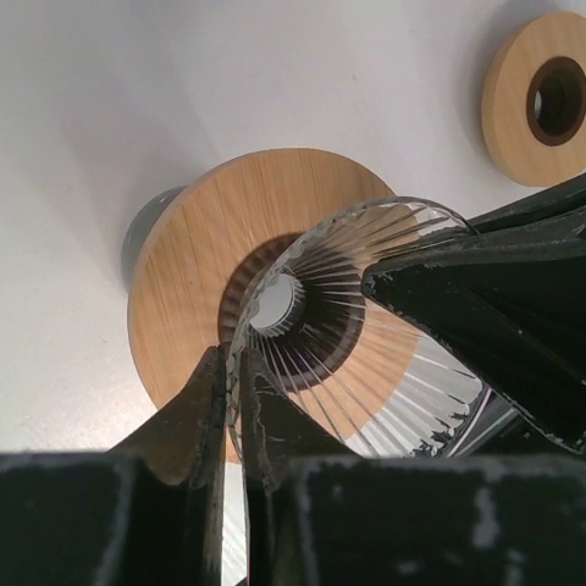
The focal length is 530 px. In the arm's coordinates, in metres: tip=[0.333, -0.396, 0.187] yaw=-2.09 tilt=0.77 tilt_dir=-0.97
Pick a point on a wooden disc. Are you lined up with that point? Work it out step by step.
Wooden disc: pixel (551, 64)
Where the gripper would land if lowered vertically: (197, 329)
Gap right in the image ≈ 0.299 m
Gap up in the image ≈ 0.133 m
Image right, in the arm's axes = (cos(yaw), sin(yaw)) = (cos(-2.09), sin(-2.09)) = (-0.496, -0.868)
Image up, in the arm's axes = (-sin(yaw), cos(yaw)) = (0.868, -0.496)
Move = gap right · image right + gap up · image up = 0.299 · (-0.496, -0.868) + 0.133 · (0.868, -0.496) = (-0.033, -0.326) m
Target = tip + move = (0.333, -0.396) + (-0.033, -0.326) = (0.300, -0.722) m
Distance to move = √((-0.033)² + (-0.326)²) = 0.328 m
Lined up (within 0.02 m)? 0.328 ≥ 0.02, so no
